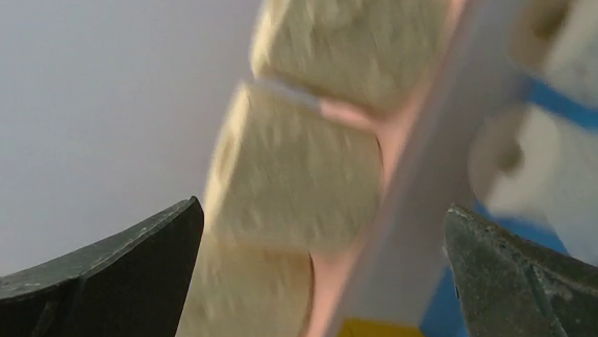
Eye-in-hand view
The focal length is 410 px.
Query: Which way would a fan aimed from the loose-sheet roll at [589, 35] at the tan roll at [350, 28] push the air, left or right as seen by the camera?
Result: left
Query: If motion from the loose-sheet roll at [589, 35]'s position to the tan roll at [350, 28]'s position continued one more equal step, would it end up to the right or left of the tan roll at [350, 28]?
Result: left
